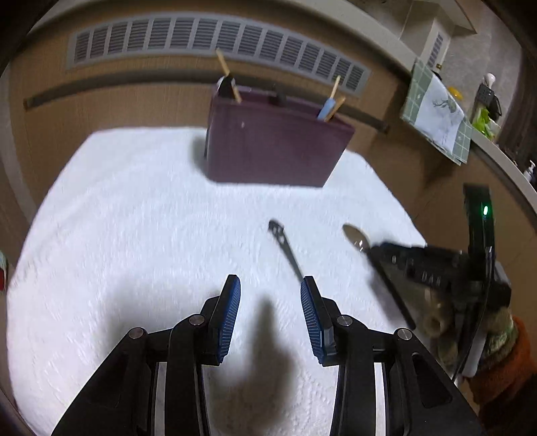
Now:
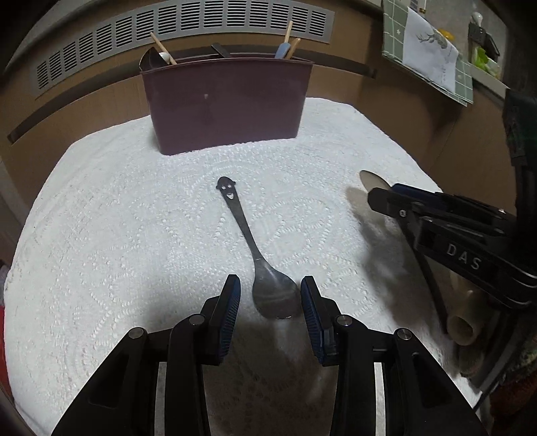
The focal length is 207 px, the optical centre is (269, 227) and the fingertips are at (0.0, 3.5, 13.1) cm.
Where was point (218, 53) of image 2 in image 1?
[277, 97]
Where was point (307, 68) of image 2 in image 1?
[350, 134]
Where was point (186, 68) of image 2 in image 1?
[252, 110]
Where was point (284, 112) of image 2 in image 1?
[321, 167]
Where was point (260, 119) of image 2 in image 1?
[302, 170]
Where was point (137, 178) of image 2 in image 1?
[186, 202]
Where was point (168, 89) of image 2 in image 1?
[232, 124]
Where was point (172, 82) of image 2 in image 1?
[236, 119]
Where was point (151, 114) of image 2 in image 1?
[209, 141]
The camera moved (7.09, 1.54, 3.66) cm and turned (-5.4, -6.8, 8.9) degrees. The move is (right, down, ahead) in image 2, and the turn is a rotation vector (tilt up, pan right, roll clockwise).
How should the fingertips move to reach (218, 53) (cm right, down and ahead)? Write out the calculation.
Same point in image 1: (277, 97)
Lens distortion: too large to triangulate
Depth by eye ≈ 18.1 cm
Right of the camera ≈ -6.1 cm
Down from the camera ≈ -21.3 cm
From the fingertips = (right, down, depth) - fingertips = (-6.1, -21.3, 18.1) - (0.0, 3.5, 13.1) = (-6.1, -24.8, 5.0) cm
Would closing now pinch that exact spot? no
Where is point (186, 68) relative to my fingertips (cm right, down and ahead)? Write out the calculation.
Same point in image 1: (252, 110)
Lens distortion: too large to triangulate
Depth by eye ≈ 14.0 cm
Right of the camera ≈ -7.8 cm
Down from the camera ≈ -14.9 cm
From the fingertips = (right, down, depth) - fingertips = (-7.8, -14.9, 14.0) - (0.0, 3.5, 13.1) = (-7.8, -18.4, 0.9) cm
Would closing now pinch that exact spot? no
